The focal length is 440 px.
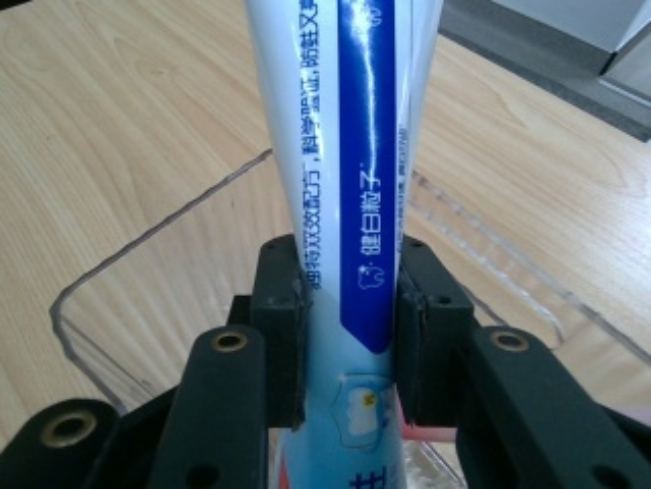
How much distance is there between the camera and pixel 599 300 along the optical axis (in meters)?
0.227

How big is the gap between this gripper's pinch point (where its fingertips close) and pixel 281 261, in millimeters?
25

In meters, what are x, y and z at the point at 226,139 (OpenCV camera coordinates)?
(-0.064, -0.068, 0.283)

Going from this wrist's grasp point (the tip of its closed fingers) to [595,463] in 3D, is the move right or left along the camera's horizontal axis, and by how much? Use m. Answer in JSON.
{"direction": "right", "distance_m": 0.027}

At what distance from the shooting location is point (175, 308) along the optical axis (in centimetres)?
21.3

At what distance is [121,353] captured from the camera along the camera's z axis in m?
0.199

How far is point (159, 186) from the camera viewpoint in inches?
10.16

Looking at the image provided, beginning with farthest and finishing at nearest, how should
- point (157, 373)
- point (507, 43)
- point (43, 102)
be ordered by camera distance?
1. point (507, 43)
2. point (43, 102)
3. point (157, 373)

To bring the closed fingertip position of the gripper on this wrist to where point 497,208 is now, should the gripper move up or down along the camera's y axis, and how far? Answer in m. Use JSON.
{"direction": "up", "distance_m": 0.029}

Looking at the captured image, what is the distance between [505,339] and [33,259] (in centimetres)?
23.8

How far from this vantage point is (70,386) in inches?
7.47

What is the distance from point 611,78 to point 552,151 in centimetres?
133.4

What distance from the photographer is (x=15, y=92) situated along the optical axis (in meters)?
0.303

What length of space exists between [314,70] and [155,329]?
0.169 m

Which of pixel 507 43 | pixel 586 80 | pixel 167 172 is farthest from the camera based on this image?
pixel 507 43

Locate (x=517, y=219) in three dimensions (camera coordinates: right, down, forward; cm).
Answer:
(10.8, -1.4, 25.5)

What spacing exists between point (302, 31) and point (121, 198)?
0.212 meters

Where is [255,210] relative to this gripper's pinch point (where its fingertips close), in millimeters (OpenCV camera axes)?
(-43, -28, 137)

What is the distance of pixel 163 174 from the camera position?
264 millimetres

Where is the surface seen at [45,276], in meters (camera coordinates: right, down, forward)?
(-0.145, 0.016, 0.220)

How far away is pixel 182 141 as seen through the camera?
11.04 inches

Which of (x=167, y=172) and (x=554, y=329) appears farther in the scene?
(x=167, y=172)

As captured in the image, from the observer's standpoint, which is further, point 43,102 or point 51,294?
point 43,102

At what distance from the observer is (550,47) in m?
1.416

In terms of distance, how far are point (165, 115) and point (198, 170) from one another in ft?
0.195

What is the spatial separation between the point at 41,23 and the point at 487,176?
0.373 m

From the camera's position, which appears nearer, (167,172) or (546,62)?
(167,172)
